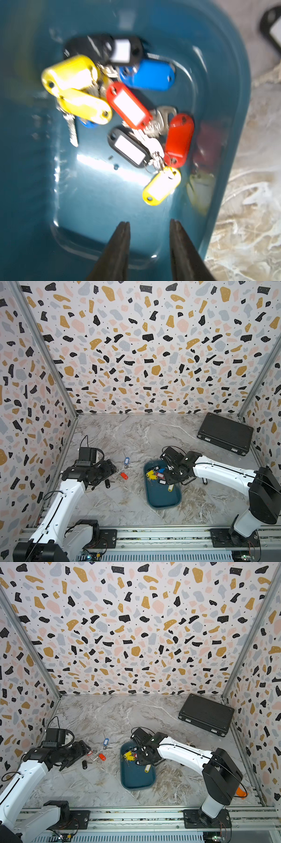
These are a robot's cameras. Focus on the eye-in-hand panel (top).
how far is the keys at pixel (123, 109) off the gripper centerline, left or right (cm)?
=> left by 2.5
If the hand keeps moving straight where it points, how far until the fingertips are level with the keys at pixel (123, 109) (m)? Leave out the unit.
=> 0.076
